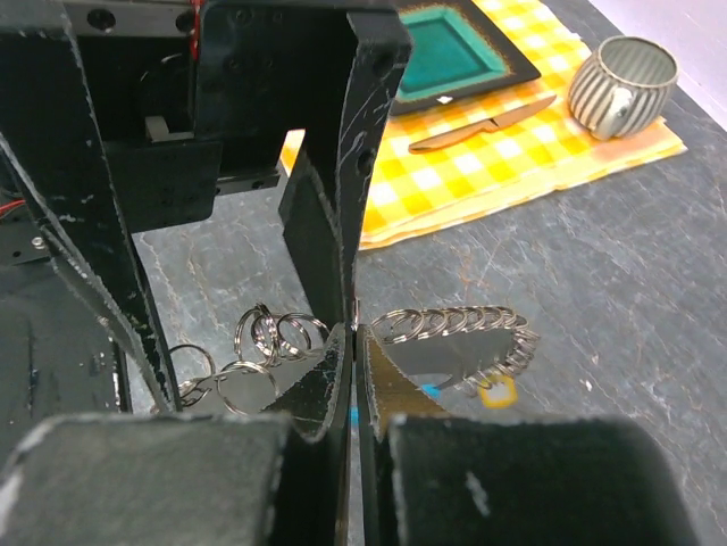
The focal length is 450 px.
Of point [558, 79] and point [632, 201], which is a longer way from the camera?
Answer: That's point [558, 79].
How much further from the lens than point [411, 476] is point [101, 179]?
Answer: It's 78 millimeters deeper.
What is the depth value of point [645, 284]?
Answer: The camera is 418 millimeters from point [645, 284].
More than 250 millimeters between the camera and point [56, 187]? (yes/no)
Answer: no
